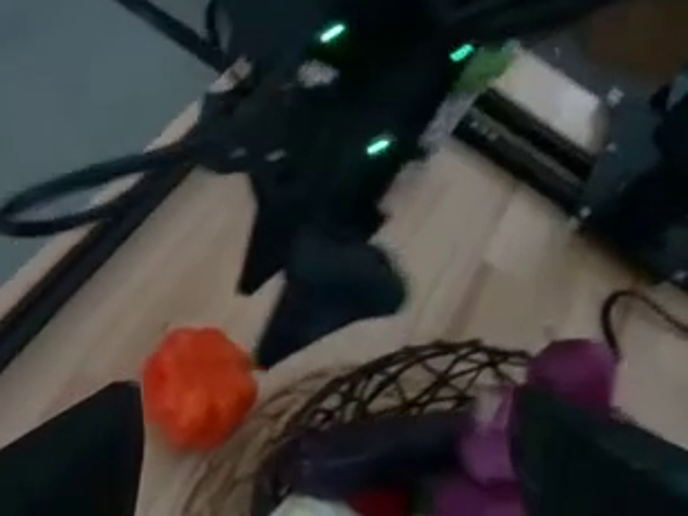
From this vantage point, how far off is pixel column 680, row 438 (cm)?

around 64.1 cm

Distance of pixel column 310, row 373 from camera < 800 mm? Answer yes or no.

yes

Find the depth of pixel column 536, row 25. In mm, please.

around 337 mm

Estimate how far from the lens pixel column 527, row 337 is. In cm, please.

around 63.5 cm

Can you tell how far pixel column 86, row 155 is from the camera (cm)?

around 156.0 cm

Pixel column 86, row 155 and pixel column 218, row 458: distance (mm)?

around 1247 mm

